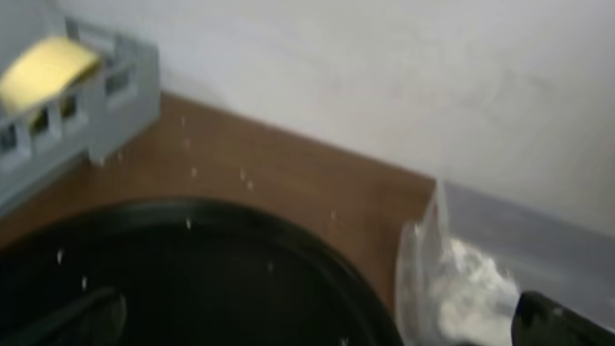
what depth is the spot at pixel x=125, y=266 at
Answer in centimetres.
38 centimetres.
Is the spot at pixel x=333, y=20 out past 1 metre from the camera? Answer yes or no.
No.
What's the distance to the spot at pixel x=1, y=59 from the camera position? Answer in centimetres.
50 centimetres.
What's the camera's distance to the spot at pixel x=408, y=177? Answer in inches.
25 inches.
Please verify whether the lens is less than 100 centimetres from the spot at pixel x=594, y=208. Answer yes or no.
Yes.
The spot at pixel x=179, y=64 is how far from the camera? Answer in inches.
26 inches.
